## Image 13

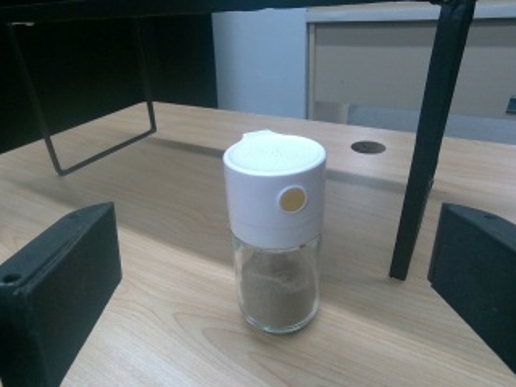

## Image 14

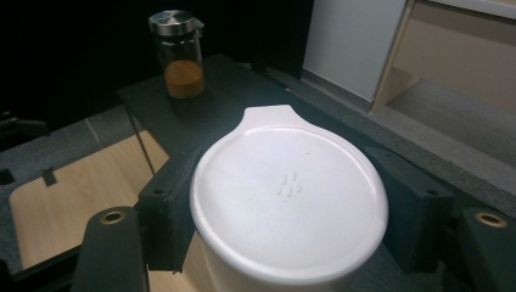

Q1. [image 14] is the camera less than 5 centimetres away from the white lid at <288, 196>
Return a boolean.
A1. False

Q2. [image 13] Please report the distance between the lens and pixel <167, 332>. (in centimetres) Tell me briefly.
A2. Somewhere near 27.4 centimetres.

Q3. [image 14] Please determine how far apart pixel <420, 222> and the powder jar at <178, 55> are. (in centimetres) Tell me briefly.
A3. It comes to 34.2 centimetres.

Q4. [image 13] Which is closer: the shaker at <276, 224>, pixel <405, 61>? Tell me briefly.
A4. The shaker at <276, 224> is closer.

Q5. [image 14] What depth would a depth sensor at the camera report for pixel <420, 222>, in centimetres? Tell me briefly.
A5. 7.1 centimetres from the camera.

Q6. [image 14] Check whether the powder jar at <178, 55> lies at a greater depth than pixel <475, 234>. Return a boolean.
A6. True

